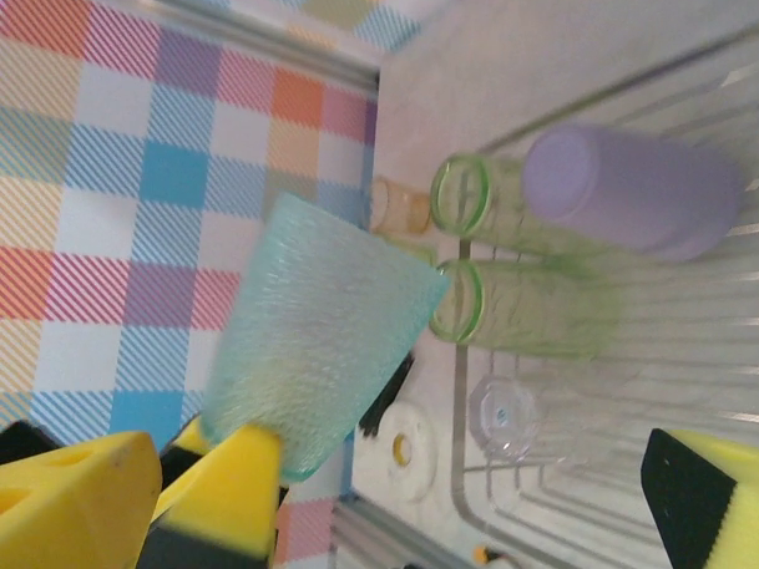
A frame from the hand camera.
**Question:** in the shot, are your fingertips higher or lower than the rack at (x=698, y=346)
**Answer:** lower

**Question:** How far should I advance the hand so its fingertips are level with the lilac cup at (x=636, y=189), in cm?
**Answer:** 20.8 cm

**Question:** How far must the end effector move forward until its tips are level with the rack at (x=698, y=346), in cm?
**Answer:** 23.2 cm

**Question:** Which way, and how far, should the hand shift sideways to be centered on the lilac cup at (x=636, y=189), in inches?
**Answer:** right by 5.5 in

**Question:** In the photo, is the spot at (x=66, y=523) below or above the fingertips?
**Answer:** below

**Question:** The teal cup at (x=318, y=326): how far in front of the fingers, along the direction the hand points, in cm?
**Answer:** 8.4 cm

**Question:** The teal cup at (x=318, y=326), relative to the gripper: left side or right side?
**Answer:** left

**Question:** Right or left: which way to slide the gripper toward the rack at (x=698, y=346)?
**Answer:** right

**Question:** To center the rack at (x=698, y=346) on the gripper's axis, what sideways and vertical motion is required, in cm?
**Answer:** right by 22.4 cm; down by 13.6 cm

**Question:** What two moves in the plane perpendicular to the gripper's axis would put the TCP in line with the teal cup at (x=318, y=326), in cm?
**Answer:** left by 2.9 cm; down by 2.5 cm

